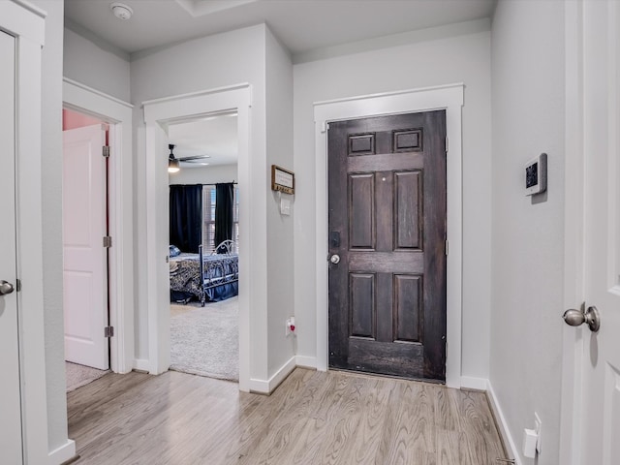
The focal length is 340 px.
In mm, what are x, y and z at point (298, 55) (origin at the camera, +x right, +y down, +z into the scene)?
(-94, -1491, 2836)

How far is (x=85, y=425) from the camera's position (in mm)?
1995

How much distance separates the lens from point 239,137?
7.95ft

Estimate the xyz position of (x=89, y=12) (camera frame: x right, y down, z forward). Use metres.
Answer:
(-1.46, -1.46, 2.23)

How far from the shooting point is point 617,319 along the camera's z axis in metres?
0.83

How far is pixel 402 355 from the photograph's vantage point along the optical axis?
2.55m

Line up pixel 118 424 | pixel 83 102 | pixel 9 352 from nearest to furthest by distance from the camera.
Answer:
pixel 9 352 < pixel 118 424 < pixel 83 102

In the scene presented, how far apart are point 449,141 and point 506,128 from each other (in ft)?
1.76

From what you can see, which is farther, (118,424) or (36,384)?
(118,424)

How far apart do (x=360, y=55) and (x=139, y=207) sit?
215cm

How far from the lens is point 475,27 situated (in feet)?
7.83

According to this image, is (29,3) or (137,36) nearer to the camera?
(29,3)

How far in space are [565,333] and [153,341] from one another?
8.80ft

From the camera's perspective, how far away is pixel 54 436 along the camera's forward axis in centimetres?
164

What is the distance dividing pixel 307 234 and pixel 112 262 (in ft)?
5.17

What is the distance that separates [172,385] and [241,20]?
8.81ft

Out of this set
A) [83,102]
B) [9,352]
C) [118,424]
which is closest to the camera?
[9,352]

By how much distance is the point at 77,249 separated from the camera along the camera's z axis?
282 centimetres

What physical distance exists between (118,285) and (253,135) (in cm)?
161

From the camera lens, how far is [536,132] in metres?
1.37

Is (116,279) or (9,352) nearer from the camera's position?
(9,352)

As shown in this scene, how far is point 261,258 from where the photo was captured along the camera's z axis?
2.39m

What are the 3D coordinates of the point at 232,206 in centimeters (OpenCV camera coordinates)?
(-182, -61, 797)
